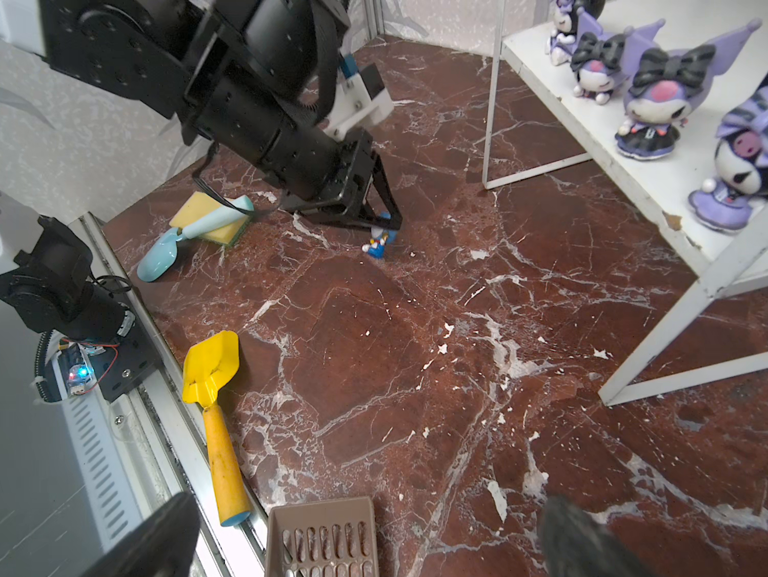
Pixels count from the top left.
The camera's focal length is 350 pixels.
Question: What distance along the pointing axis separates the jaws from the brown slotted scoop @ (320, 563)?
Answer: about 4.0 inches

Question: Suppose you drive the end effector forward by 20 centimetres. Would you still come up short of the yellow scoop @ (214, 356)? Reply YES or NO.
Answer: YES

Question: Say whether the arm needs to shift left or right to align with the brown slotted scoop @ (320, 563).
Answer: left

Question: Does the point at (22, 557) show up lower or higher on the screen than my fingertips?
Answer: lower

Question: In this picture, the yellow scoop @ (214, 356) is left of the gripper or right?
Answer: left

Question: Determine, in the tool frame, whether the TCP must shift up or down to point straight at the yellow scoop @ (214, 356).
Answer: down

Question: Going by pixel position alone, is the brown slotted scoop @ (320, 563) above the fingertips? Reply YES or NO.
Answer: NO

